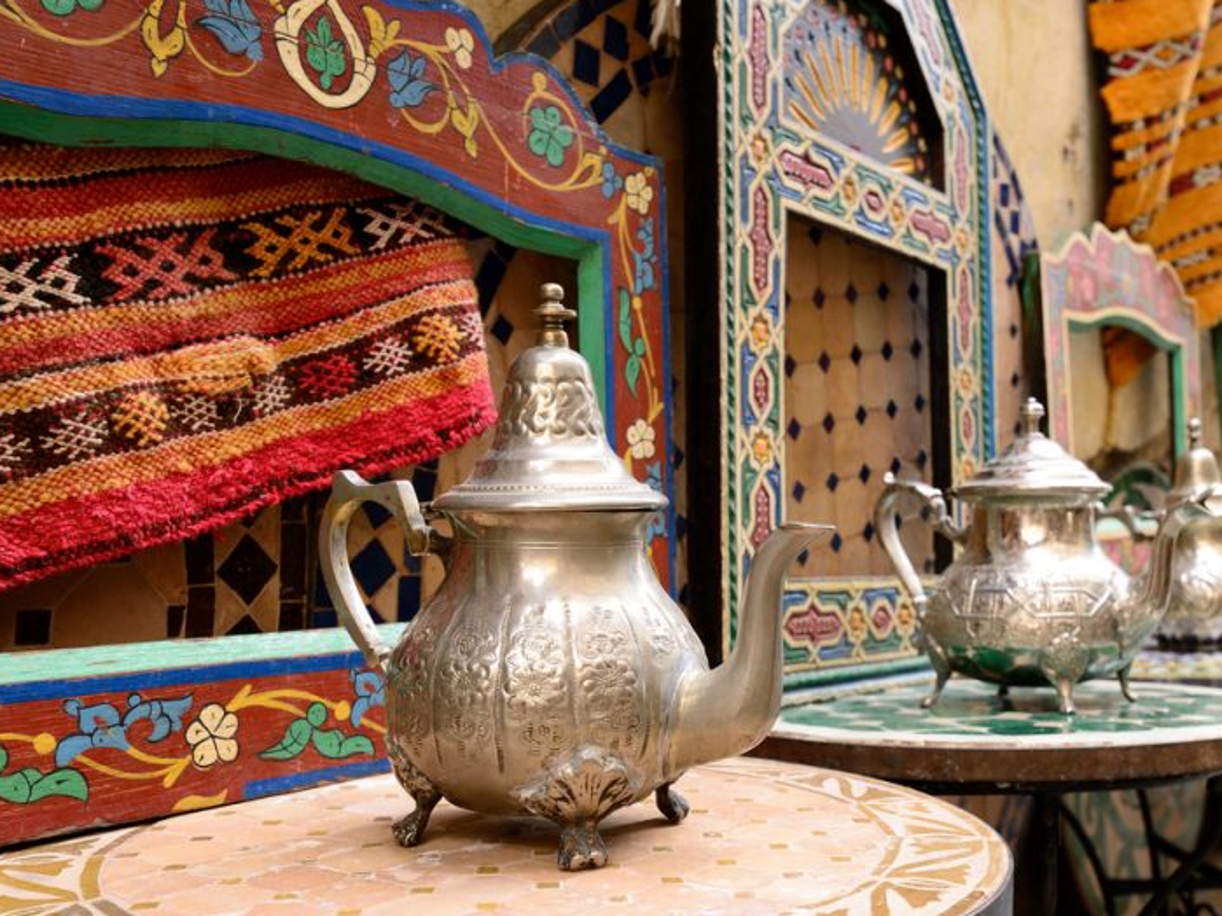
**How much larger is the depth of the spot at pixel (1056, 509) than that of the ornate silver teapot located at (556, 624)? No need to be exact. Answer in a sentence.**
Along the optical axis, the spot at pixel (1056, 509) is offset behind the ornate silver teapot located at (556, 624) by 0.45 m.

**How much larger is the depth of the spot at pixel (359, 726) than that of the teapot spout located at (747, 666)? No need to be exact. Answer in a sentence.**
Along the optical axis, the spot at pixel (359, 726) is offset behind the teapot spout located at (747, 666) by 0.22 m.

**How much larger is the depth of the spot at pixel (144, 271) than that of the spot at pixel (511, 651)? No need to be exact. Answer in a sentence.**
Along the optical axis, the spot at pixel (144, 271) is offset behind the spot at pixel (511, 651) by 0.18 m.

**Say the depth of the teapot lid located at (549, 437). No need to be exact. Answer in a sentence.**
From where the picture was taken, the teapot lid located at (549, 437) is about 0.86 m away.

